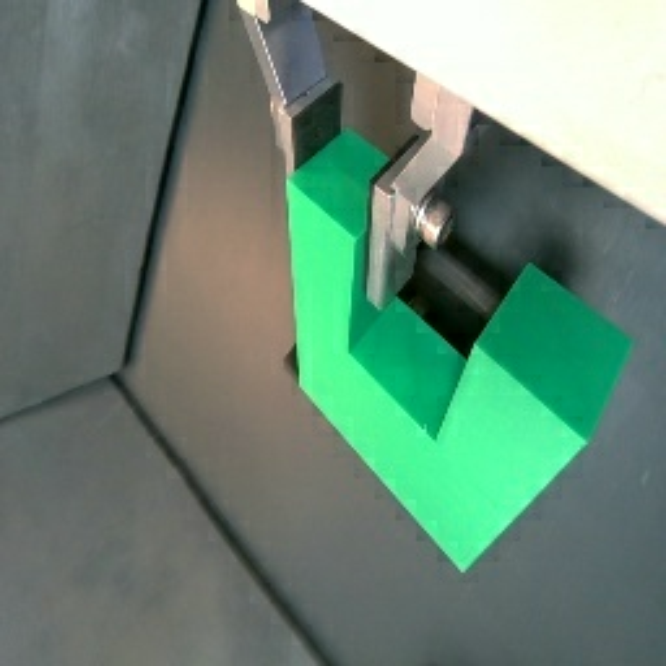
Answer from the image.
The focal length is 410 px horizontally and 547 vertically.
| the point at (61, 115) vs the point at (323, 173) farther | the point at (61, 115) |
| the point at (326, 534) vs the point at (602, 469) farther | the point at (326, 534) |
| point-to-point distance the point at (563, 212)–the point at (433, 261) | 6.8 cm |
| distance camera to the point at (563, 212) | 18.2 cm |
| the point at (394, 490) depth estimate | 18.3 cm |
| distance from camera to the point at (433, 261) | 16.5 cm |
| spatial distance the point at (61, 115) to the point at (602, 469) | 35.0 cm |
